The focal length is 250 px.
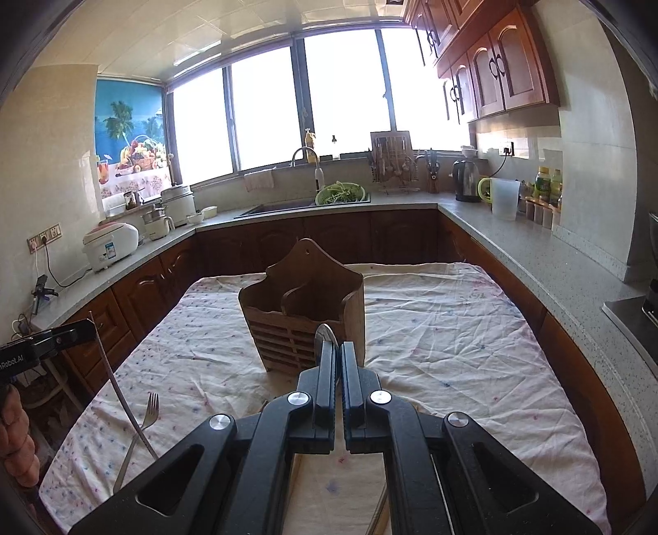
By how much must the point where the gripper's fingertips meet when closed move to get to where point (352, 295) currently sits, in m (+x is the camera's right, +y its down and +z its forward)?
(0.018, -0.023, 0.146)

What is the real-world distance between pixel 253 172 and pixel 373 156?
932 mm

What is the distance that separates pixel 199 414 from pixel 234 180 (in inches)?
75.20

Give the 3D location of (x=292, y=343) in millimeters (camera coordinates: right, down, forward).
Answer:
(-53, 77, 311)

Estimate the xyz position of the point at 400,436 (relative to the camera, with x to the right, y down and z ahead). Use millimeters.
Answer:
(19, 44, 61)

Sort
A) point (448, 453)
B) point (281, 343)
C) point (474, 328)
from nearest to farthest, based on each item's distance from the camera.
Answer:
point (448, 453)
point (281, 343)
point (474, 328)

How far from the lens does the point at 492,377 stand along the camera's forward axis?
0.941ft

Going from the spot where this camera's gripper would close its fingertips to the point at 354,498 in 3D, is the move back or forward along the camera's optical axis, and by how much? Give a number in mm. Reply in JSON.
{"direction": "forward", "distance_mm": 54}

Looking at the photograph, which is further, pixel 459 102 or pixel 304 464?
pixel 459 102

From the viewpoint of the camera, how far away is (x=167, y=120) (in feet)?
5.488

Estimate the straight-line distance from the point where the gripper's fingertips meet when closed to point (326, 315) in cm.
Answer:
20.5

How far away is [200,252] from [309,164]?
96.3 centimetres

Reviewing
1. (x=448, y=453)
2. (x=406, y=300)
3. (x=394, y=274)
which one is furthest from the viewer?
(x=394, y=274)

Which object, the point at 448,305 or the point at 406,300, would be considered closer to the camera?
the point at 448,305

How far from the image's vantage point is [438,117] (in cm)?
152.3

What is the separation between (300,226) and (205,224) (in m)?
0.654

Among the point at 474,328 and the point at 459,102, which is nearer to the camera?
the point at 474,328

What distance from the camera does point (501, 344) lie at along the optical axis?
13.16 inches

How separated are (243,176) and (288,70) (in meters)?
1.007

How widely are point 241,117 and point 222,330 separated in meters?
2.050

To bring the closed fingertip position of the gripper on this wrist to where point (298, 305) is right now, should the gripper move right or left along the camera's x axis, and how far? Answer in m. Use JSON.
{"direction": "left", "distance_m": 0.044}

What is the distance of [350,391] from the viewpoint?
3.33 inches

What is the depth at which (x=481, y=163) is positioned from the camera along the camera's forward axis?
1.503 metres

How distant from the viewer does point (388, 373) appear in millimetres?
335

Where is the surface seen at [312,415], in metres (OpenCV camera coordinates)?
(-0.007, 0.044, 0.076)

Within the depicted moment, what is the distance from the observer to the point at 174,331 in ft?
1.583

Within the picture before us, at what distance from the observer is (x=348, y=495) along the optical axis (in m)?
0.187
